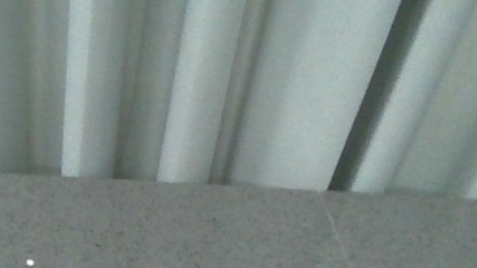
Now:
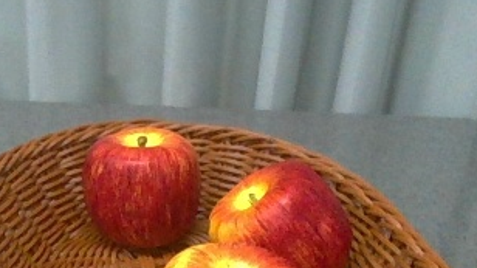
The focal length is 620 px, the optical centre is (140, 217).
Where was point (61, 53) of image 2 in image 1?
out of view
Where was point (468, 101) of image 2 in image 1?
[316, 168]
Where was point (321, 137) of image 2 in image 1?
[128, 233]
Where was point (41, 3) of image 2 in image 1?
out of view
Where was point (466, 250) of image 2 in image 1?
out of view
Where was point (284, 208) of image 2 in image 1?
out of view
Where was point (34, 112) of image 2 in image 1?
out of view
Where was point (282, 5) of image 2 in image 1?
[85, 63]
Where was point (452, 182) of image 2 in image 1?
out of view
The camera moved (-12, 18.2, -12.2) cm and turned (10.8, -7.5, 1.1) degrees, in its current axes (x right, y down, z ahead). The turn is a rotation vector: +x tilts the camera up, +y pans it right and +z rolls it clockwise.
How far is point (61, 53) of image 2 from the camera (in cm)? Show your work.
Match in image 1: out of view, so can't triangulate
Depth by eye ≈ 63.2 cm
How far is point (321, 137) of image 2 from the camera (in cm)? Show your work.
Match in image 1: (128, 233)
Lens distortion: small
Without the rotation = (128, 233) rotated by (-10.8, 7.5, -1.1) degrees = (212, 352)
Disparity in y = 352 - 137 = 215 px
Pixels from centre = 352 - 217 = 135 px
Depth = (focal length * move down - pixels from centre * move ahead) / disparity = (620 * 18.2 - 135 * (-12.2)) / 215 = (11284 - (-1647)) / 215 = 12931 / 215 = 60.1 cm
